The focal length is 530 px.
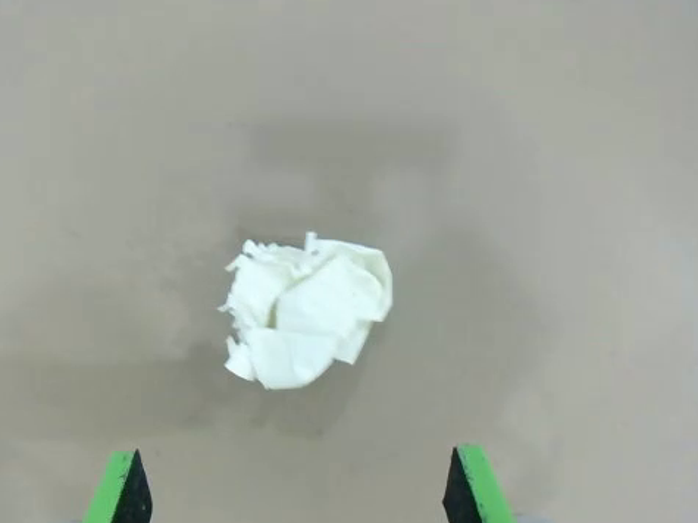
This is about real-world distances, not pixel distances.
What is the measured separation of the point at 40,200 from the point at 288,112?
0.116 metres

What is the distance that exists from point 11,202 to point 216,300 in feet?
0.353

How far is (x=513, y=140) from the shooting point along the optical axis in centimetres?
21.7

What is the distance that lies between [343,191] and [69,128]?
12.3 cm

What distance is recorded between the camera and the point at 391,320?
0.219 m

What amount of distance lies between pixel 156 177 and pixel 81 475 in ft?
0.475

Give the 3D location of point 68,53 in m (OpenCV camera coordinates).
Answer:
(-0.123, -0.096, 0.203)

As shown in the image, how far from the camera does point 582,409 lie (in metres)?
0.227

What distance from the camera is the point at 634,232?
223mm

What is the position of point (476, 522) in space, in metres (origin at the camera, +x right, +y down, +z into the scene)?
(0.028, 0.055, 0.102)

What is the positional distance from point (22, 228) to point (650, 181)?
288 millimetres

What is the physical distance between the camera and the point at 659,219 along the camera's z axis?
22.3 cm

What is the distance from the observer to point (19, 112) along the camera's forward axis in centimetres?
20.4

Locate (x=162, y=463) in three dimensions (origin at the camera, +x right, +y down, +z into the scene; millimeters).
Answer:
(-84, 91, 218)

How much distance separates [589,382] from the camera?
8.90 inches

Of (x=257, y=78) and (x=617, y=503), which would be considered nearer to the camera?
(x=257, y=78)

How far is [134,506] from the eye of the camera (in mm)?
114

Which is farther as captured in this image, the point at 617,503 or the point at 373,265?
the point at 617,503

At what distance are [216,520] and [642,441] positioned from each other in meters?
0.214

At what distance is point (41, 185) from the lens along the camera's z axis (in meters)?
0.207
